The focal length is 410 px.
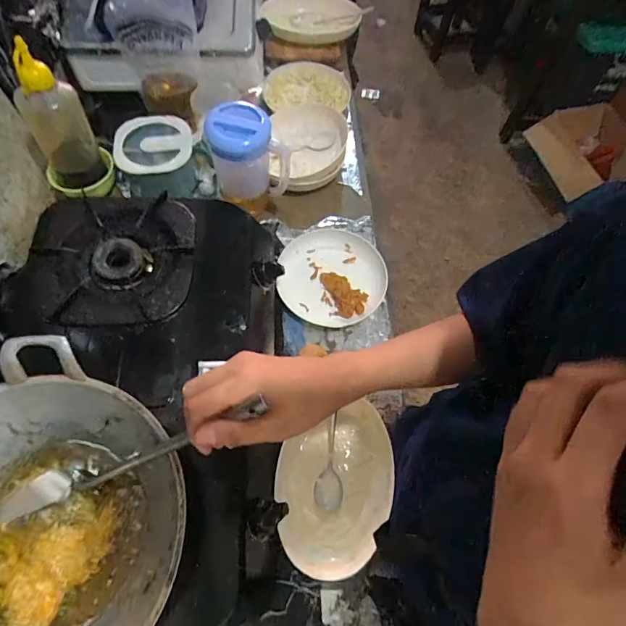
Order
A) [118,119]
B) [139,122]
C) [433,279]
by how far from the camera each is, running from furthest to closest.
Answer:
[433,279] > [118,119] > [139,122]

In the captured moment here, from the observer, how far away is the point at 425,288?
5.693ft

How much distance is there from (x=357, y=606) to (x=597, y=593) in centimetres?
45.9

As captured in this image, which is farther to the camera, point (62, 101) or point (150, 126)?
point (150, 126)

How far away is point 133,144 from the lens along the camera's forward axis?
0.755 m

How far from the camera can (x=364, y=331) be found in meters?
0.705

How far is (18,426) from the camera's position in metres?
0.452

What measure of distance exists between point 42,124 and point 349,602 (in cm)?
84.0

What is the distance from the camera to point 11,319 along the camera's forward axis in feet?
1.923

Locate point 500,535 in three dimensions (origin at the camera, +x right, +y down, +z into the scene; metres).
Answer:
(0.097, 0.115, 0.213)

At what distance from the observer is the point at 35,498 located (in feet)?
1.438

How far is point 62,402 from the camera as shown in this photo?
442 mm

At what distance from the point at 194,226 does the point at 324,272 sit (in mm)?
239

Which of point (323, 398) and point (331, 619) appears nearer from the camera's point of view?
point (323, 398)

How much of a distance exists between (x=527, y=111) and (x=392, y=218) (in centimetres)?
82.3

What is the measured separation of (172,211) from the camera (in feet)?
2.057

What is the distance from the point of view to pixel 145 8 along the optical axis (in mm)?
680

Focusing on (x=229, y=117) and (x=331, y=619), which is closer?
(x=331, y=619)

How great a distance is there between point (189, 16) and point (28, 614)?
2.760 feet

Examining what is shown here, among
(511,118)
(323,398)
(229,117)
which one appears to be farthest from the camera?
(511,118)

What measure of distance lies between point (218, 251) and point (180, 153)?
24.9cm

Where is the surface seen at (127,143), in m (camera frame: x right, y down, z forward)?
(-0.337, -0.310, 0.754)

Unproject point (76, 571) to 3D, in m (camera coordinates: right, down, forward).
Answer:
(-0.235, 0.256, 0.411)
